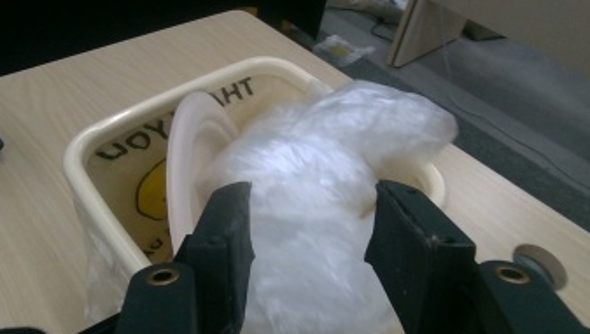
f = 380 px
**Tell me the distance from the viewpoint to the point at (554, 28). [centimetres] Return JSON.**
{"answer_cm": 134.3}

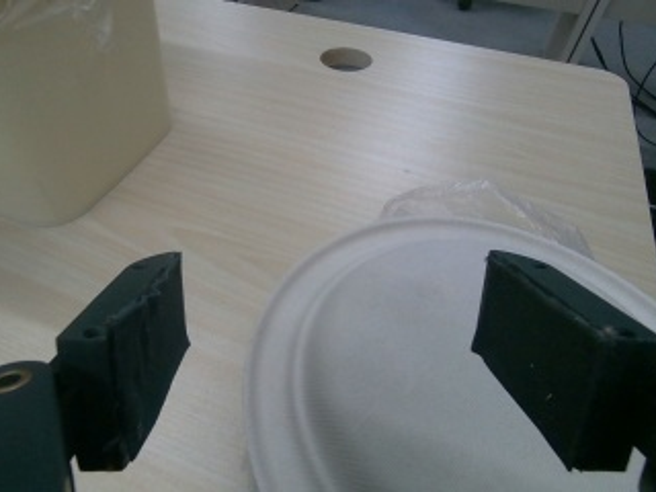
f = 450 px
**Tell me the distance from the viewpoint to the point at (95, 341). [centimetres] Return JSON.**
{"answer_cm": 6.1}

